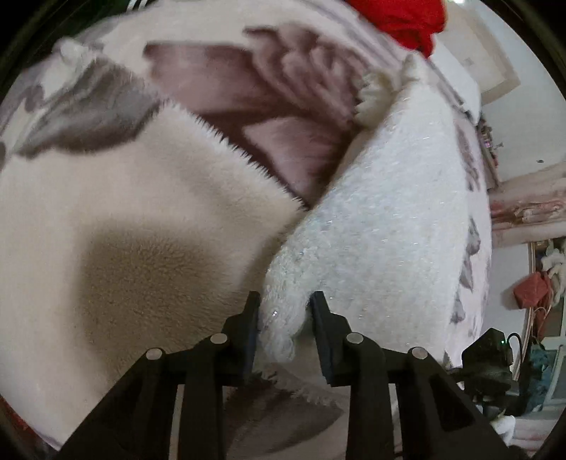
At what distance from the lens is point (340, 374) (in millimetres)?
68

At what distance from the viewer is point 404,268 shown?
15.4 cm

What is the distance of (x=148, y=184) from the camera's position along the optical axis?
13.2 cm

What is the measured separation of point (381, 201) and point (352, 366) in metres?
0.117

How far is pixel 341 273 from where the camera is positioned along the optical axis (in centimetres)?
13.2

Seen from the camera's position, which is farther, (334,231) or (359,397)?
(334,231)

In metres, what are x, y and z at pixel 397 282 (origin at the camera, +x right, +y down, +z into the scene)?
(0.087, 0.033, 0.150)

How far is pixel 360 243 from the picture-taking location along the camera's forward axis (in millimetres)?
138

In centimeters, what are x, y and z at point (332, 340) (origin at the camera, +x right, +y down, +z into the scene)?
(2.0, 4.2, 8.4)

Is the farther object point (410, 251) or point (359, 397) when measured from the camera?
point (410, 251)

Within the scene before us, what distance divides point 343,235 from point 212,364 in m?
0.104

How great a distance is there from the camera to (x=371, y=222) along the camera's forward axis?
0.468ft

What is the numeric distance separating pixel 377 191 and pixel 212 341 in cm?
14.0

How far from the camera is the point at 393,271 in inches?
5.89

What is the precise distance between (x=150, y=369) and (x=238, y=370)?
0.114 ft

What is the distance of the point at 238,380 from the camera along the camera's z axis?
68 millimetres

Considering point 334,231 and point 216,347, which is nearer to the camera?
point 216,347
